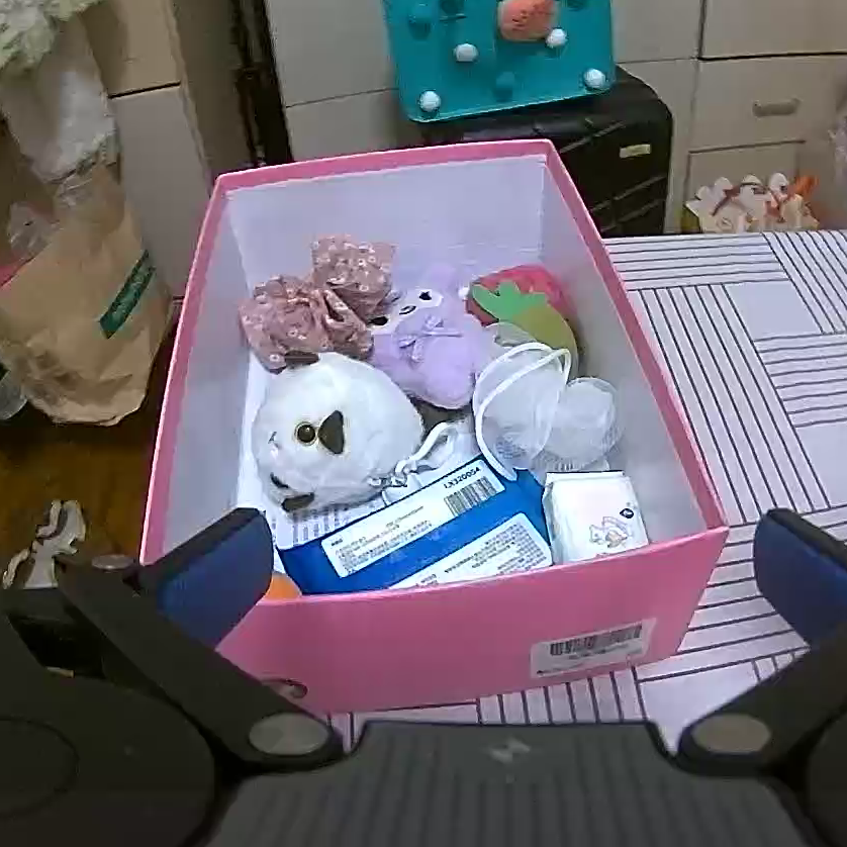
Input: I'd like to know the width of the white plush located at (331, 430).
A) 8.2 centimetres B) 12.3 centimetres
Output: A
Input: What's the z-distance of the purple plush located at (432, 348) from the camera?
A) 40.7 centimetres B) 191.8 centimetres C) 88.4 centimetres D) 416.4 centimetres
Output: A
